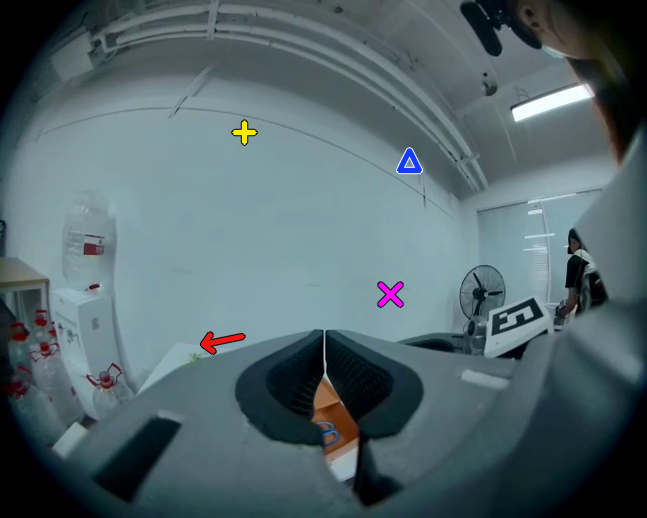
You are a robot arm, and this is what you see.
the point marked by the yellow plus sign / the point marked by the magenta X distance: 1.69 m
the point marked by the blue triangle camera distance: 1.58 m
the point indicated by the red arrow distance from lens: 0.65 m
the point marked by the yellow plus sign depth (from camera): 0.78 m
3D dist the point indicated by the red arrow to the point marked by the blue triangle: 2.61 m
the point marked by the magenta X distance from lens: 1.27 m
